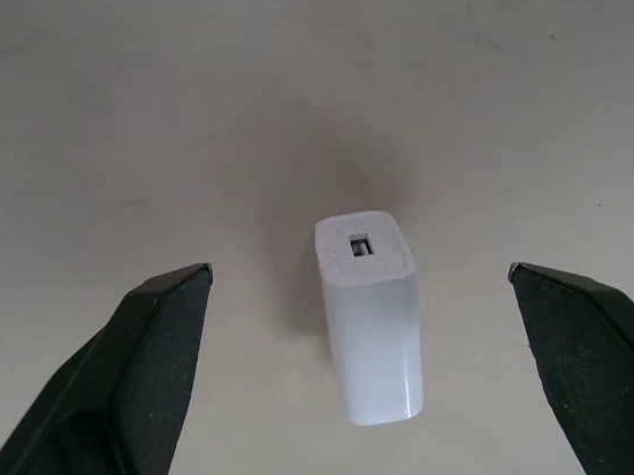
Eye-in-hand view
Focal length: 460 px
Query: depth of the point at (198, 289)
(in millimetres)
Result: Estimated at 96 millimetres.
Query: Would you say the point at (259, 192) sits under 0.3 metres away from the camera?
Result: yep
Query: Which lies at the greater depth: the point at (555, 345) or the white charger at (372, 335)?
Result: The white charger at (372, 335) is further.
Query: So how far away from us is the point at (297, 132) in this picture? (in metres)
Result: It's roughly 0.119 metres from the lens.
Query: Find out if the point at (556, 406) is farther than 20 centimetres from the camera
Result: nope
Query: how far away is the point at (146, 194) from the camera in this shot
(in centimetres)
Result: The camera is 12.3 centimetres from the point at (146, 194).
